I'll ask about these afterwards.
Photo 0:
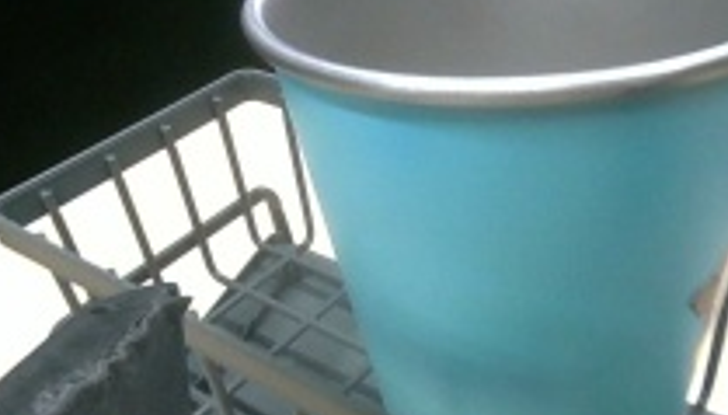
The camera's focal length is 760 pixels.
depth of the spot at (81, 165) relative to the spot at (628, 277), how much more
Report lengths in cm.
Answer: approx. 10.4 cm
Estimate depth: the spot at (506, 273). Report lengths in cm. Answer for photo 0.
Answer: approx. 10.6 cm
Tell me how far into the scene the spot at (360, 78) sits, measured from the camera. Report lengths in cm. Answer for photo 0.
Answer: approx. 9.8 cm
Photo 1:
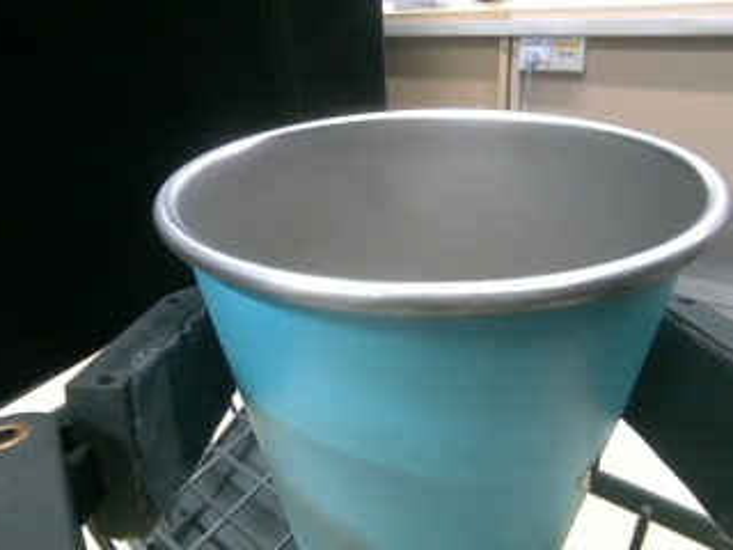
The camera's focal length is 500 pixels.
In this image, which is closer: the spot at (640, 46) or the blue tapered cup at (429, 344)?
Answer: the blue tapered cup at (429, 344)
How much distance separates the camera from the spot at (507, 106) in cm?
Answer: approx. 147.9 cm
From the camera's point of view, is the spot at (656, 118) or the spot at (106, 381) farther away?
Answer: the spot at (656, 118)
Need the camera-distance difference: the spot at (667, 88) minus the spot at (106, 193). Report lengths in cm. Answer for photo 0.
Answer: approx. -31.4 cm
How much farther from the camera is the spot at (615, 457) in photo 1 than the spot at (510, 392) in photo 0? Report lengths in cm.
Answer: 13.3 cm
